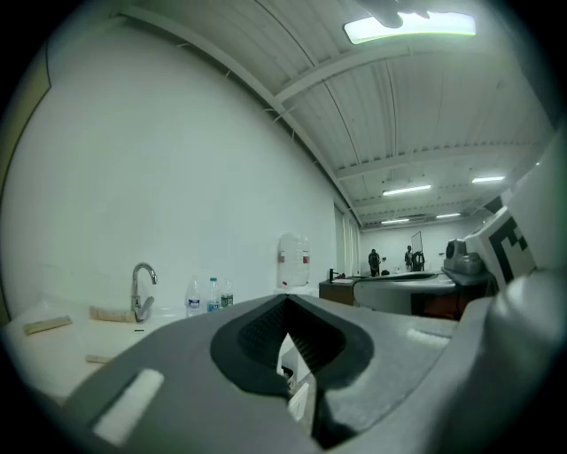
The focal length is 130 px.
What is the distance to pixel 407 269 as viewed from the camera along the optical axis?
4097 mm

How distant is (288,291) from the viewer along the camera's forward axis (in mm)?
1016

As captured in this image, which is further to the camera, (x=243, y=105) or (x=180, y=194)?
(x=243, y=105)

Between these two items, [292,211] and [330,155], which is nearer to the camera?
[292,211]

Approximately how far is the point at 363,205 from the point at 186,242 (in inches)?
175.87

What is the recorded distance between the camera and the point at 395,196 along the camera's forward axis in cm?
321.0

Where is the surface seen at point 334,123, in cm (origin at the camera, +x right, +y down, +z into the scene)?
(71.7, -149.6, 158.5)

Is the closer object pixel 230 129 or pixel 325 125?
pixel 230 129

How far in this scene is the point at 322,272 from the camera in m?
1.94

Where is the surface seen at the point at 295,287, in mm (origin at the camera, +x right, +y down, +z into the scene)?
(89, 509, 1062)

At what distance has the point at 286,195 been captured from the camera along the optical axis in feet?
4.63

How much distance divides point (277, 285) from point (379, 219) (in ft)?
16.31

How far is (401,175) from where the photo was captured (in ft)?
7.94

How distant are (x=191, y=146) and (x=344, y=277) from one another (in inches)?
102.52

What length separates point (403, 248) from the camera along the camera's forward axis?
4271mm

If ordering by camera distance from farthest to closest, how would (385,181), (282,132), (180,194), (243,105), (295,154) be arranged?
(385,181)
(295,154)
(282,132)
(243,105)
(180,194)

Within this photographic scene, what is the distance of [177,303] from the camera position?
0.52 meters

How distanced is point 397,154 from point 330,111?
160.4 centimetres

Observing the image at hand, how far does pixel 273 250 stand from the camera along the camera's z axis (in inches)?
45.23

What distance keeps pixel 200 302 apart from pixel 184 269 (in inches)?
7.66

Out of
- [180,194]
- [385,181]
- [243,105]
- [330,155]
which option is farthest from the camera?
[385,181]

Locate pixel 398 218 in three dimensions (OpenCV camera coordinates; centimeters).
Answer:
(428.0, -32.2, 415.9)

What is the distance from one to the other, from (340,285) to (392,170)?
2.71 m
